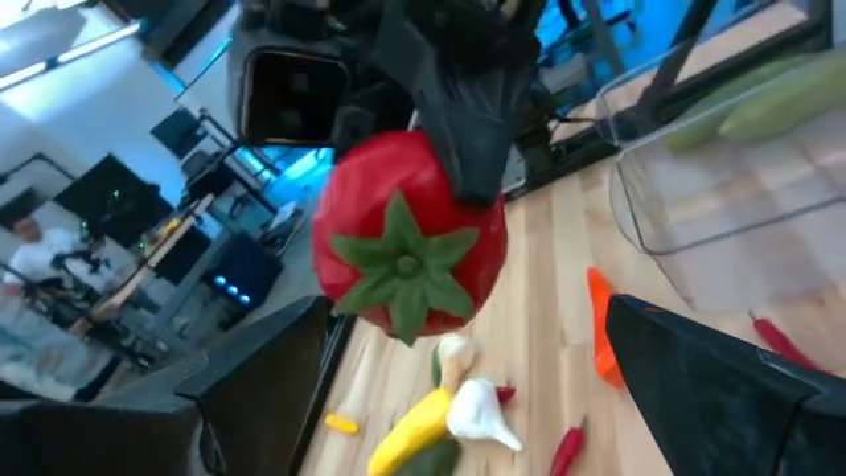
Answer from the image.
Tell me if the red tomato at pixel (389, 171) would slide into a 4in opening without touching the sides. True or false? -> True.
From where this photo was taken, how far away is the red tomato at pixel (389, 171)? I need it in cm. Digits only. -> 12.7
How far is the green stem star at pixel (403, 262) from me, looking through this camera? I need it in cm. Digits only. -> 12.8
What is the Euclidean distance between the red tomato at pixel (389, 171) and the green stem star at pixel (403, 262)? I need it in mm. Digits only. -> 27
